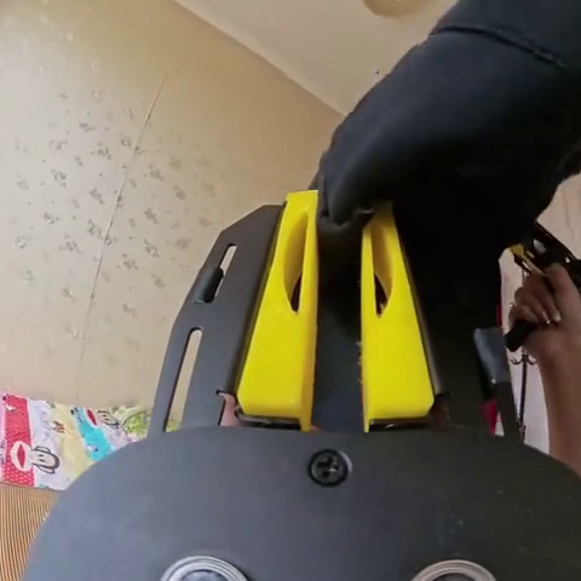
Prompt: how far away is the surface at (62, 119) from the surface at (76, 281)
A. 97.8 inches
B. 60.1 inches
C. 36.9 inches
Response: C

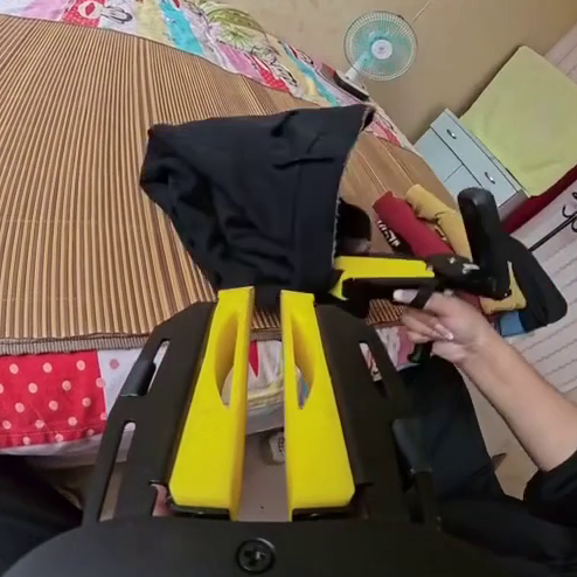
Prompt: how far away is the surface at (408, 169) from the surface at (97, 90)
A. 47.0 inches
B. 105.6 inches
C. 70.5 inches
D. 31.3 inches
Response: A

